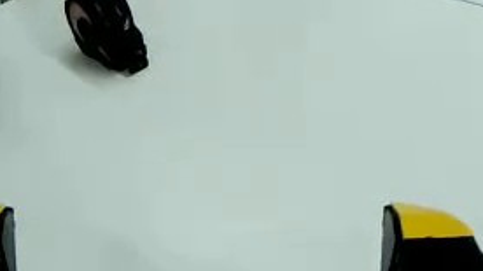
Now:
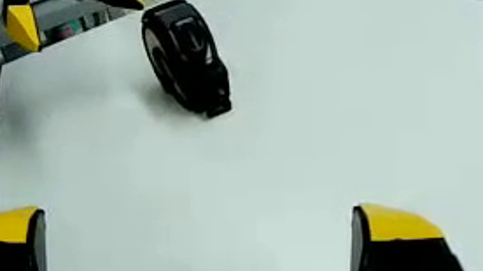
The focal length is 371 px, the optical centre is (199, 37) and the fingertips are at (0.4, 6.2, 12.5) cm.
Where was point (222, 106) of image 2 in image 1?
[142, 64]
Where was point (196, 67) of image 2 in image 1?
[118, 32]
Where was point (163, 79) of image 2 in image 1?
[85, 45]
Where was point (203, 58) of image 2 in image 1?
[123, 25]
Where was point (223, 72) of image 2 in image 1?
[139, 36]
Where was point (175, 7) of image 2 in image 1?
out of view
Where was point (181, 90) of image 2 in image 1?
[105, 52]
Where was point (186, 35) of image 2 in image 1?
[110, 6]
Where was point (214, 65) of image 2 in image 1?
[131, 31]
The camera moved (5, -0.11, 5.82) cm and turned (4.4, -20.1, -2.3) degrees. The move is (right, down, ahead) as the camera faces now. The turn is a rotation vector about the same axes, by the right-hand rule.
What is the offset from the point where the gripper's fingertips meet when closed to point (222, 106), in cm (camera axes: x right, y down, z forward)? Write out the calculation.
Same point in image 1: (142, 64)
Lens distortion: small
With the camera's turn undone = (142, 64) rotated by (-4.4, 20.1, 2.3) degrees = (272, 94)
Parallax in x = 272 − 222 = 50 px
Pixels from centre = 272 − 199 = 73 px
Depth = (focal length × move right − pixels from centre × move ahead) ÷ parallax = (371 × 5 − 73 × 5.82) ÷ 50 = (1855 − 424.86) ÷ 50 = 1430.14 ÷ 50 = 28.6 cm
Right of the camera = (x − centre x) × depth ÷ focal length = (222 − 199) × 28.6 ÷ 371 = 1.8 cm
Down from the camera = (y − centre y) × depth ÷ focal length = (106 − 37) × 28.6 ÷ 371 = 5.3 cm
From the fingertips = (right, down, depth) − fingertips = (1.8, 5.3, 28.6) − (0.4, 6.2, 12.5) = (1.4, -0.9, 16.1) cm
Would the fingertips close on that exact spot? no
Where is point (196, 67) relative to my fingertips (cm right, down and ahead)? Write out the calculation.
Same point in image 1: (118, 32)
Lens distortion: small
With the camera's turn undone = (118, 32) rotated by (-4.4, 20.1, 2.3) degrees = (249, 60)
Parallax in x = 249 − 196 = 53 px
Pixels from centre = 249 − 199 = 50 px
Depth = (focal length × move right − pixels from centre × move ahead) ÷ parallax = (371 × 5 − 50 × 5.82) ÷ 53 = (1855 − 291) ÷ 53 = 1564 ÷ 53 = 29.5 cm
Right of the camera = (x − centre x) × depth ÷ focal length = (196 − 199) × 29.5 ÷ 371 = -0.2 cm
Down from the camera = (y − centre y) × depth ÷ focal length = (67 − 37) × 29.5 ÷ 371 = 2.4 cm
From the fingertips = (right, down, depth) − fingertips = (-0.2, 2.4, 29.5) − (0.4, 6.2, 12.5) = (-0.6, -3.8, 17.0) cm
Would the fingertips close on that exact spot? no
